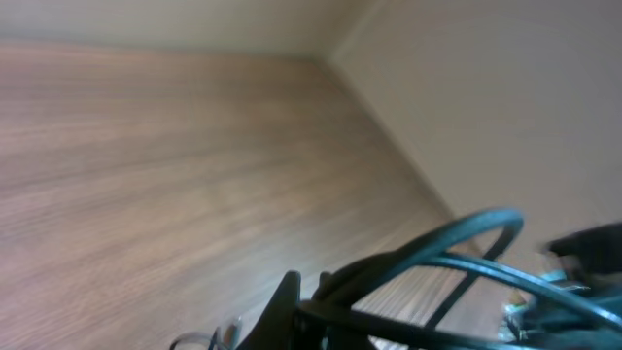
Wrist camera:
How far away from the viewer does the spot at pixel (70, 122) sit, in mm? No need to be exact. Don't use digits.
four hundred ten millimetres

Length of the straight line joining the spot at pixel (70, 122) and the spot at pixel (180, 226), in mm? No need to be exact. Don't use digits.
two hundred millimetres

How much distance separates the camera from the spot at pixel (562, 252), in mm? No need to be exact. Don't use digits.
one hundred ninety-eight millimetres

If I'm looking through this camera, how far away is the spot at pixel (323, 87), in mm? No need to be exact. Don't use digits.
eight hundred fifty-four millimetres

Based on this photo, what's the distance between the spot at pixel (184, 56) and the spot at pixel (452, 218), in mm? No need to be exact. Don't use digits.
seven hundred thirty-seven millimetres

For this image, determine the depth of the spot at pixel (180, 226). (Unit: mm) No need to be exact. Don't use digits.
four hundred ten millimetres

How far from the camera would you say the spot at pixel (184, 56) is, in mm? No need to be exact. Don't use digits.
six hundred nine millimetres

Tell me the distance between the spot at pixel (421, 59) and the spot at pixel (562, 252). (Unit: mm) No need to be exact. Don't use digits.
seven hundred two millimetres

